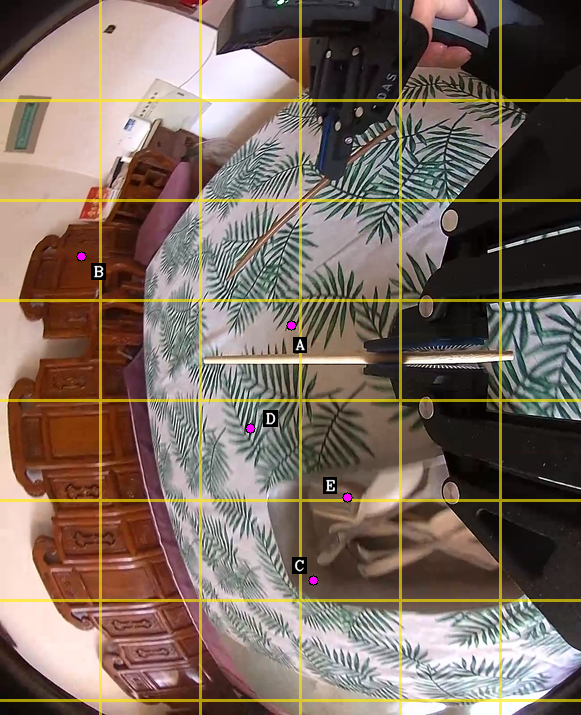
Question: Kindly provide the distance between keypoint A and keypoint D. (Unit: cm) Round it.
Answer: About 13 centimetres apart.

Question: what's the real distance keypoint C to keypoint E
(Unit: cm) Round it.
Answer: That's roughly 9 centimetres.

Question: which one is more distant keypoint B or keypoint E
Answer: Keypoint B is the more distant one.

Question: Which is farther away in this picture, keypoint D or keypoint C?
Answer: Probably keypoint D.

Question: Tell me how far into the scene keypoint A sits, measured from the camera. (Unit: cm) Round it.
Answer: Estimated at 28 centimetres.

